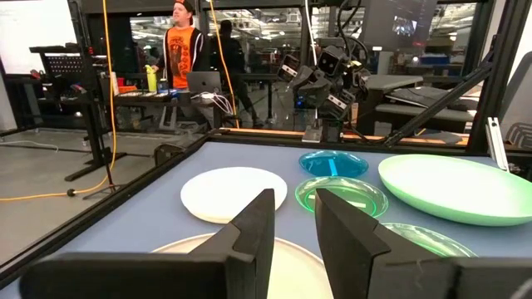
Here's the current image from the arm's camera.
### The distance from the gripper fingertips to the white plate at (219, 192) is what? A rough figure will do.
About 0.40 m straight-line.

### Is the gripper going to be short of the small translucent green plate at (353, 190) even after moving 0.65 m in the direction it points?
no

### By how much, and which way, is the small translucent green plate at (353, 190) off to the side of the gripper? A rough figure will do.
My estimate is 0.15 m right.

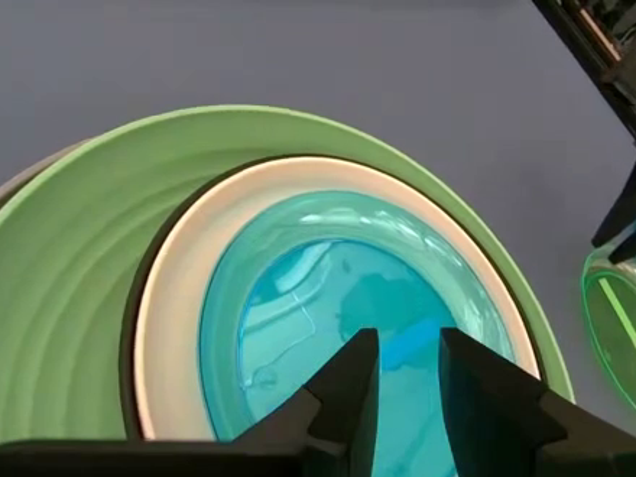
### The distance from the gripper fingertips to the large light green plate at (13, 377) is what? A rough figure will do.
About 0.12 m straight-line.

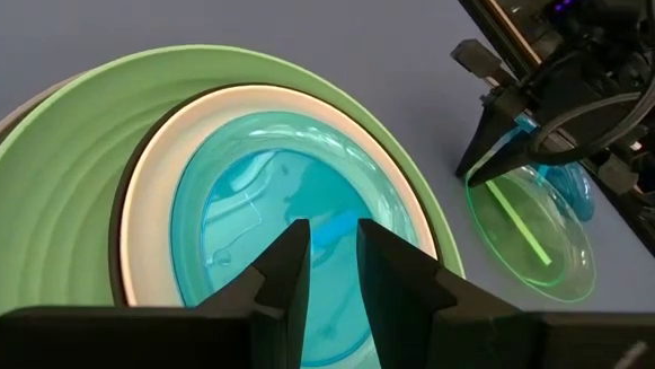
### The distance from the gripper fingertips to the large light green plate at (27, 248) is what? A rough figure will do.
About 0.12 m straight-line.

